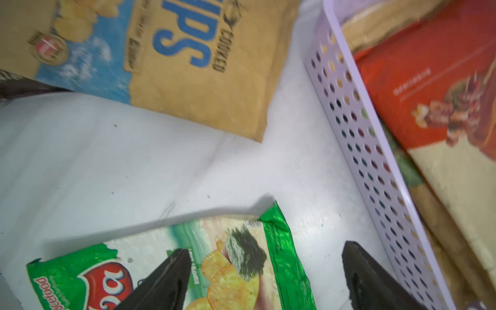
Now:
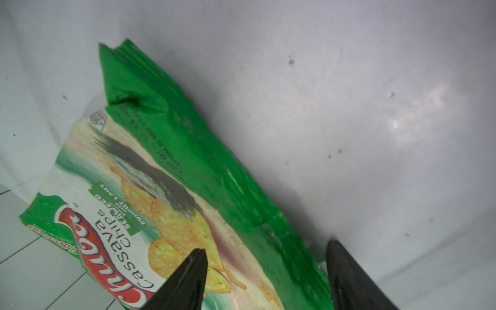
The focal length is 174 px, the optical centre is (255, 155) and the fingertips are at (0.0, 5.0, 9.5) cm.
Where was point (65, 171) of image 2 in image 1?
[168, 234]
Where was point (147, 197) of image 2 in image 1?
[224, 262]
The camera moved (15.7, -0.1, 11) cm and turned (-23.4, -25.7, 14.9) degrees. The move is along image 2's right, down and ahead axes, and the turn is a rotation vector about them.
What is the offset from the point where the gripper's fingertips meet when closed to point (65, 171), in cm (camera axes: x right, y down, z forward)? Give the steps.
Match in image 1: (168, 234)
Lens distortion: small
Without the rotation = (168, 234) rotated by (23.4, 25.7, -14.9) degrees = (267, 161)
Parallax in x = 267 − 65 = 202 px
Pixels from centre = 267 − 255 = 12 px
Depth = (focal length × move right − pixels from centre × move ahead) ÷ parallax = (174 × 15.7 − 12 × 11) ÷ 202 = (2731.8 − 132) ÷ 202 = 2599.8 ÷ 202 = 12.9 cm
Right of the camera = (x − centre x) × depth ÷ focal length = (65 − 255) × 12.9 ÷ 174 = -14.1 cm
Down from the camera = (y − centre y) × depth ÷ focal length = (171 − 155) × 12.9 ÷ 174 = 1.2 cm
From the fingertips = (right, down, depth) − fingertips = (-14.1, 1.2, 12.9) − (0.0, 5.0, 9.5) = (-14.1, -3.8, 3.4) cm
Is that point where the fingertips would close? no
